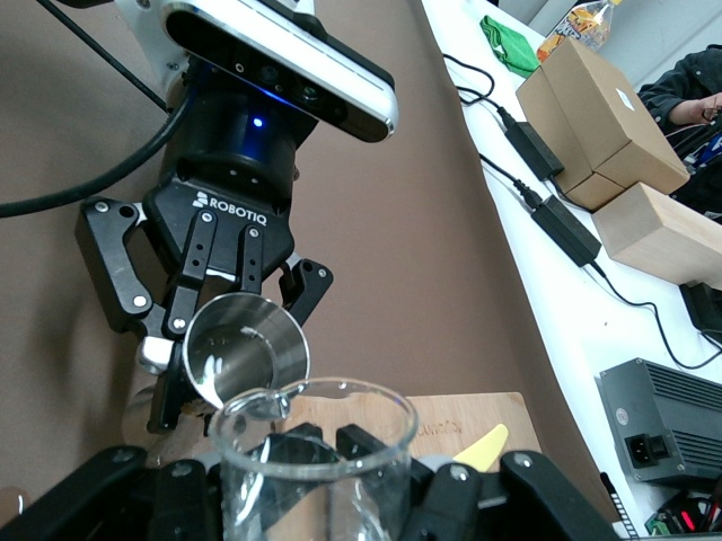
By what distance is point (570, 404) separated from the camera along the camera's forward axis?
1.528ft

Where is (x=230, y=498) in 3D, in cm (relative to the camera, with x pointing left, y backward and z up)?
(2.9, -9.4, -4.9)

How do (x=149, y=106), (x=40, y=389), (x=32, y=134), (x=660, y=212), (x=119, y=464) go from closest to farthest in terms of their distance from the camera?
(x=119, y=464) < (x=40, y=389) < (x=32, y=134) < (x=149, y=106) < (x=660, y=212)

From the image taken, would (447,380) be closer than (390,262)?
Yes

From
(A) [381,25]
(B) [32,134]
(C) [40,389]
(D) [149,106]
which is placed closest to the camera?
(C) [40,389]

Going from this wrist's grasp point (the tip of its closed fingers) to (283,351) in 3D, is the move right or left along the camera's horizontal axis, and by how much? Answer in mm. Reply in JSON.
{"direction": "left", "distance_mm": 27}

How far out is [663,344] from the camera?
25.42 inches

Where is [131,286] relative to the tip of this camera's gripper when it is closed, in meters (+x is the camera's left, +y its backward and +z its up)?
(0.082, -0.009, 0.054)

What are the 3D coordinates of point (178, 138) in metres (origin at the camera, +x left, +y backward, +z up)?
(0.092, -0.216, 0.067)

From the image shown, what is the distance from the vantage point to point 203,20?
16.5cm

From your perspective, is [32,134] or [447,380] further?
[447,380]

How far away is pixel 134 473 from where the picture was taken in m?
0.104

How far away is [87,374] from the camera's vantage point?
0.837 feet

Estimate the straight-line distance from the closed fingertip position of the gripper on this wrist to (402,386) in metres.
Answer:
0.207

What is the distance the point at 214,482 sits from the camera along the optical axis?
0.352 ft

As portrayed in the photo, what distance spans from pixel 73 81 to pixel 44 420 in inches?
10.79

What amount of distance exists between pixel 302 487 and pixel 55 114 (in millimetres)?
363

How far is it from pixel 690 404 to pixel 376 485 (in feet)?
1.748

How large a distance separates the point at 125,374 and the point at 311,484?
8.38 inches

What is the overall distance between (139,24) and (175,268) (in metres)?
0.133

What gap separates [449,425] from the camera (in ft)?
1.135

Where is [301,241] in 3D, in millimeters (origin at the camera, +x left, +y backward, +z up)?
(55, -390, 27)

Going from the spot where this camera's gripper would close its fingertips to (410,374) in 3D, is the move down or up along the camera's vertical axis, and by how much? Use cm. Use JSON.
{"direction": "down", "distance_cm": 2.8}

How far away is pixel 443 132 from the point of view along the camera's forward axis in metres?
0.627

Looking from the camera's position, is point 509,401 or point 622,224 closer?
point 509,401

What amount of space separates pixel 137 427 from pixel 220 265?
8.7 centimetres

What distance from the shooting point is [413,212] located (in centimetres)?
49.3
